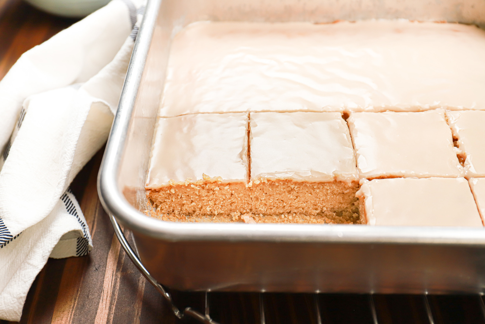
How long is the cut blondie square near x=418, y=202 from one end to the other?
[a] 4 cm
[b] 6 cm
Answer:
b
Where along the depth axis is the cut blondie square near x=418, y=202, counting from the camera?
[a] 35 cm
[b] 23 cm
[c] 16 cm
Answer:
b
